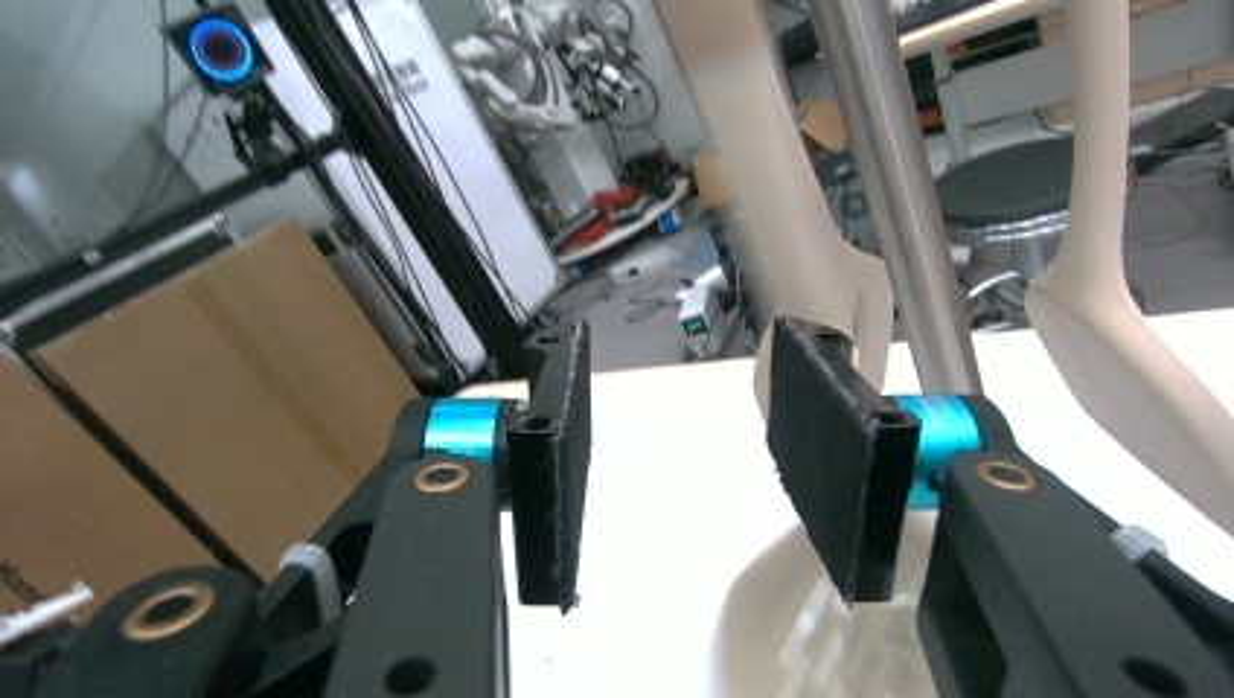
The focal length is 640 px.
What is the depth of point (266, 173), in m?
1.237
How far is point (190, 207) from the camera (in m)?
1.132
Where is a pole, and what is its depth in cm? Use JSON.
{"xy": [886, 190], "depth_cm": 17.5}
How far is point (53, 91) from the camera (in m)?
2.187
